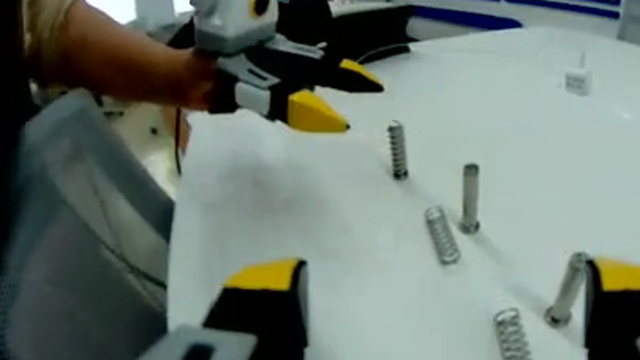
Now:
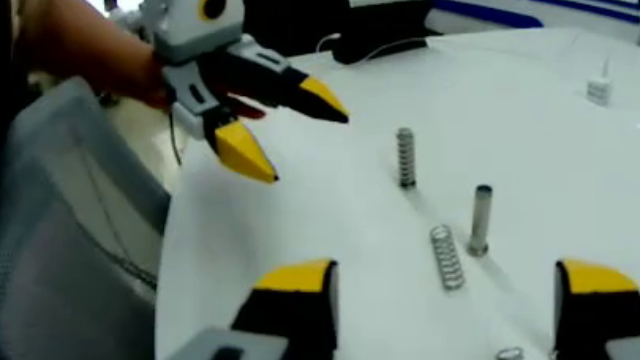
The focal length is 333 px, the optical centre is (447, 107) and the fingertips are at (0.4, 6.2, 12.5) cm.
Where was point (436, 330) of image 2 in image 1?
[435, 303]
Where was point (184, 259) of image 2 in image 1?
[191, 258]
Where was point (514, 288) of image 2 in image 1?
[507, 259]
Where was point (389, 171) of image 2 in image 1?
[381, 163]
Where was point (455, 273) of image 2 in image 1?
[450, 249]
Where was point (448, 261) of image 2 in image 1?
[442, 238]
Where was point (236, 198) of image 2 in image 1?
[236, 198]
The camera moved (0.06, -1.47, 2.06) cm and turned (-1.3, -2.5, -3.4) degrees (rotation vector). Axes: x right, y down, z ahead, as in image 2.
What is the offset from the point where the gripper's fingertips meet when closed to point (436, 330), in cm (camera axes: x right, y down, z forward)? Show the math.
In image 1: (435, 303)
Lens distortion: too large to triangulate
Estimated depth ≈ 16.6 cm
Right of the camera ≈ -0.7 cm
Down from the camera ≈ 13.3 cm
From the fingertips = (right, down, depth) − fingertips = (-0.7, 13.3, 16.6) − (0.4, 6.2, 12.5) = (-1.1, 7.1, 4.1) cm
Between the fingers? no
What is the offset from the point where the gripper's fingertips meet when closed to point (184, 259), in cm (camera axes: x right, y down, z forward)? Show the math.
In image 1: (191, 258)
Lens distortion: too large to triangulate
Estimated depth ≈ 18.1 cm
Right of the camera ≈ -21.0 cm
Down from the camera ≈ 12.1 cm
From the fingertips = (right, down, depth) − fingertips = (-21.0, 12.1, 18.1) − (0.4, 6.2, 12.5) = (-21.4, 5.9, 5.6) cm
Between the fingers? no
